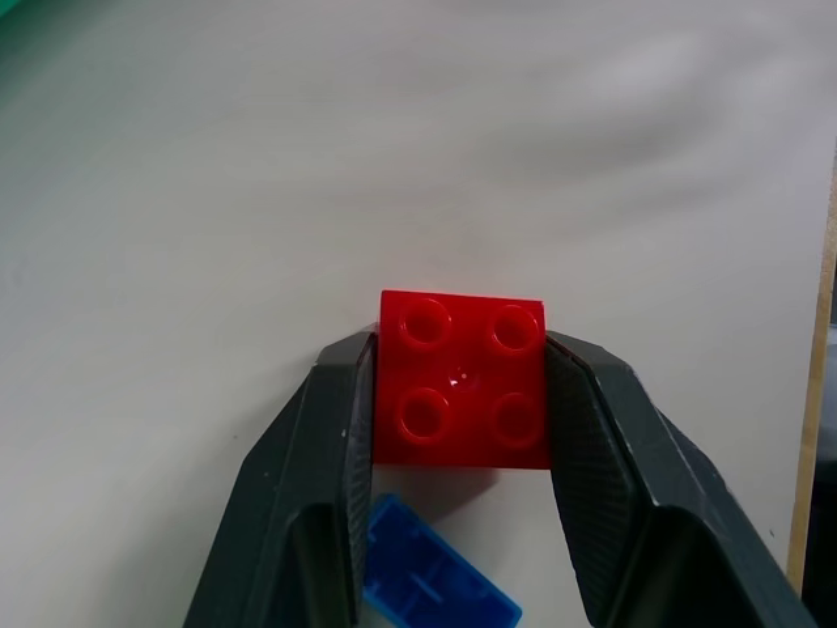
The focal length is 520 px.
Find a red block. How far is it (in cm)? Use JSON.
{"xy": [461, 402], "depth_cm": 9.3}
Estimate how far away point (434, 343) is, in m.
0.094
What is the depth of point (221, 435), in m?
0.098
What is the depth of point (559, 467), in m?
0.087
